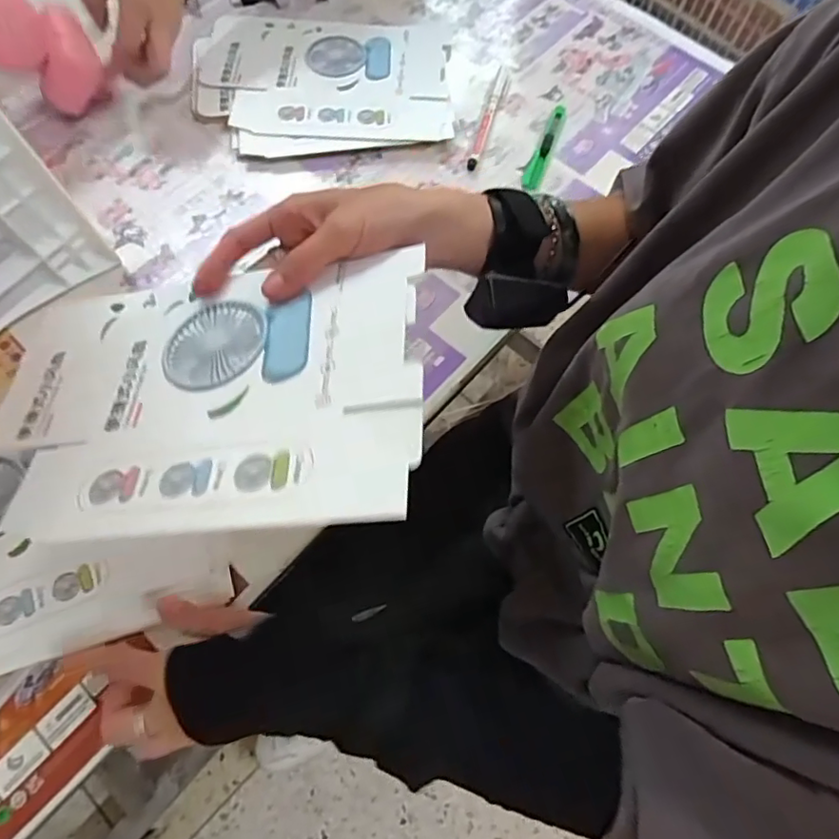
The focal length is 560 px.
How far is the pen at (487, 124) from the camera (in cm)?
58.2
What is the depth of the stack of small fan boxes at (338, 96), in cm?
59.1
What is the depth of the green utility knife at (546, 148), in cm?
57.2
